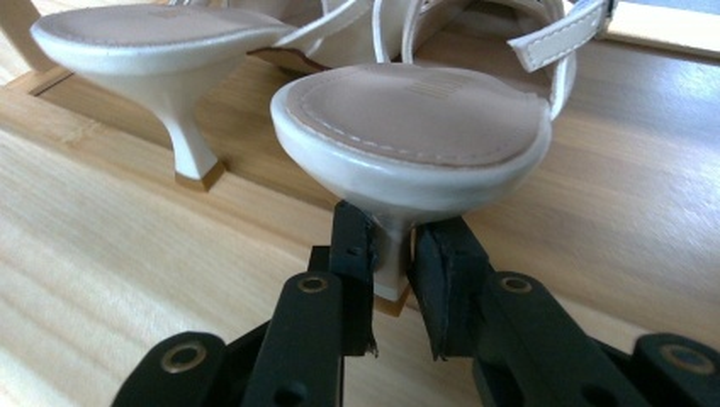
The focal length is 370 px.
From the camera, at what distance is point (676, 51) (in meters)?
0.215

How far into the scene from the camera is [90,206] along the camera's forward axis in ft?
0.535

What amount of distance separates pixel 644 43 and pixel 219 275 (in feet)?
0.881

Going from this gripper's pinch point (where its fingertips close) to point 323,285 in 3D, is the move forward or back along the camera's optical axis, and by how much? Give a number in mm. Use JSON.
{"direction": "back", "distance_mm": 44}

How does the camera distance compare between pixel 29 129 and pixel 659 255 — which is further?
pixel 29 129

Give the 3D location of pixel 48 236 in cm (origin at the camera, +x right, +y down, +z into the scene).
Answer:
(-13.0, 1.4, 15.4)

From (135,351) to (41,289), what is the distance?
0.051m

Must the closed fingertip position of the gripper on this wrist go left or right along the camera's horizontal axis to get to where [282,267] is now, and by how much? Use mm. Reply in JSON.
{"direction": "left", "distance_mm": 38}

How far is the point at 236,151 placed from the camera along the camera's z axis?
0.174m

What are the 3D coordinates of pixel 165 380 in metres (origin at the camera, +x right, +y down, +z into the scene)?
(-0.027, 0.025, 0.050)

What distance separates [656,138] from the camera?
172 mm

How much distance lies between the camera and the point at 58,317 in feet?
0.432

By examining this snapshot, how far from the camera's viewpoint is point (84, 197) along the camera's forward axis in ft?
0.546

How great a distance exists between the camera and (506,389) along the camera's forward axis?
0.212 feet

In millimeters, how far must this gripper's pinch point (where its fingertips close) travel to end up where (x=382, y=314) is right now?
32

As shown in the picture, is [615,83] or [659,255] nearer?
[659,255]

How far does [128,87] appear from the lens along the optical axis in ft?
0.346

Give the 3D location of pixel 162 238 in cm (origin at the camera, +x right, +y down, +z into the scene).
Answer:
(-8.1, 1.5, 15.1)

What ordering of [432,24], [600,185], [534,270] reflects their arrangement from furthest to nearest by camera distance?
[432,24]
[600,185]
[534,270]

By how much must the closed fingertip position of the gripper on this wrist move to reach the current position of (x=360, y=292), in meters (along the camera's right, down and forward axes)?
(-0.009, 0.011, -0.039)

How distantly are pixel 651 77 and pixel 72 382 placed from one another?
0.966ft

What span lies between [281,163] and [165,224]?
5.5 cm

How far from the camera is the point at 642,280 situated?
0.422 ft

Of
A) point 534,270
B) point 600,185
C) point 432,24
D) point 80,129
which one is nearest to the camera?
point 534,270

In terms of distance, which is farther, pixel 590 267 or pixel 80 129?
pixel 80 129

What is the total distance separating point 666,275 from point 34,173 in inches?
10.71

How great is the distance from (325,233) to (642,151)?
149 millimetres
